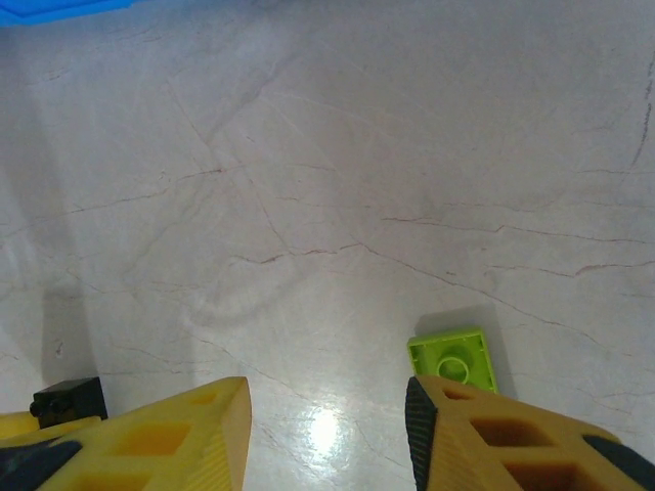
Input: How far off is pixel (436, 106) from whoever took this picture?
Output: Pixel (436, 106) lies at roughly 17 cm from the camera.
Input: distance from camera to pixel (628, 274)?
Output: In camera coordinates, pixel (628, 274) has a depth of 16 cm.
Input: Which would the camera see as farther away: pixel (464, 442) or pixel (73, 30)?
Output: Looking at pixel (464, 442) and pixel (73, 30), the one further back is pixel (73, 30).
